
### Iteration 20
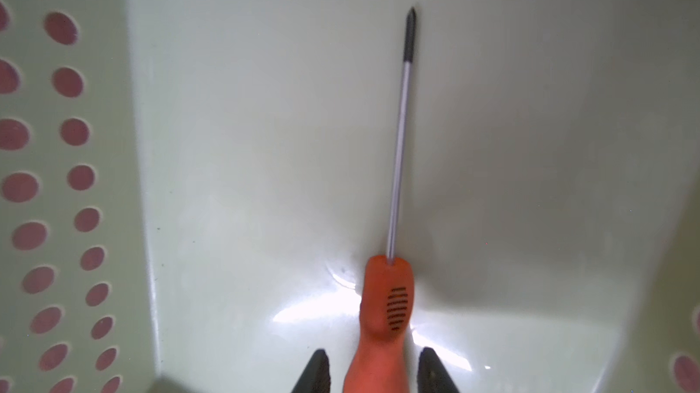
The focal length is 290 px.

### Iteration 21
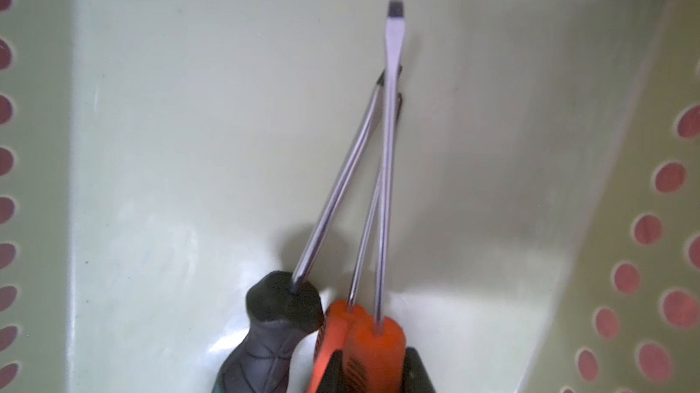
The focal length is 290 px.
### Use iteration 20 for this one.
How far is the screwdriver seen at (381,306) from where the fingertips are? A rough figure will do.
18 mm


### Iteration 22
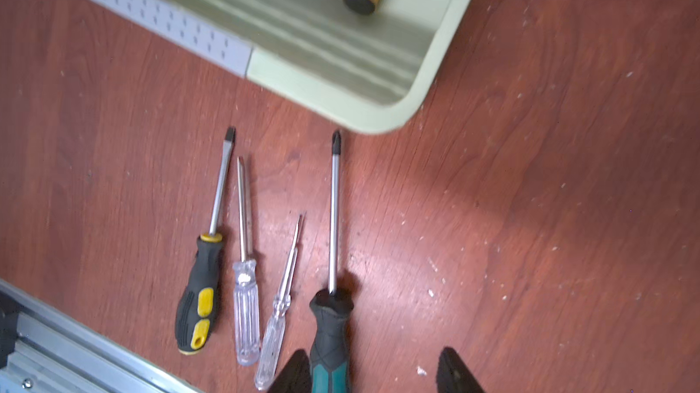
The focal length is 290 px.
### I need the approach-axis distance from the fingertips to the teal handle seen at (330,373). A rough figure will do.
61 mm

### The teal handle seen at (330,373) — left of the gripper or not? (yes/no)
yes

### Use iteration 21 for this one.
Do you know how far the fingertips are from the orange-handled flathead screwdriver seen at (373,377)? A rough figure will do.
21 mm


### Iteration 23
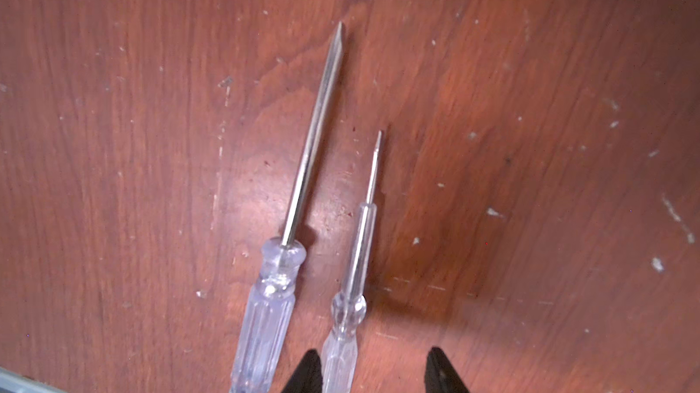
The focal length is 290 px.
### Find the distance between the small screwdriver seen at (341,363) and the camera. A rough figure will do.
119 mm


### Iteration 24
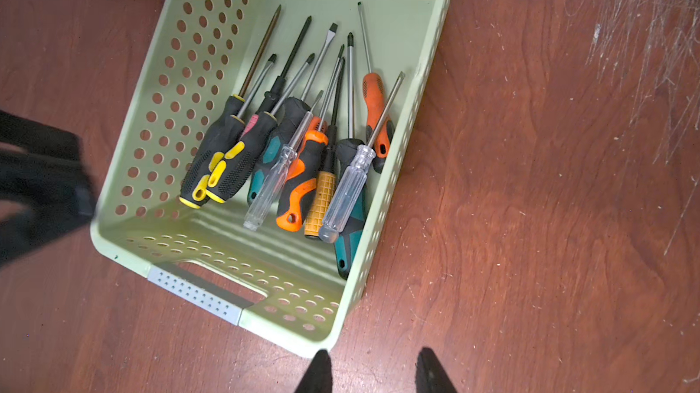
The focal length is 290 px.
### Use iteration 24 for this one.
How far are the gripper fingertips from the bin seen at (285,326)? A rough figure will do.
107 mm

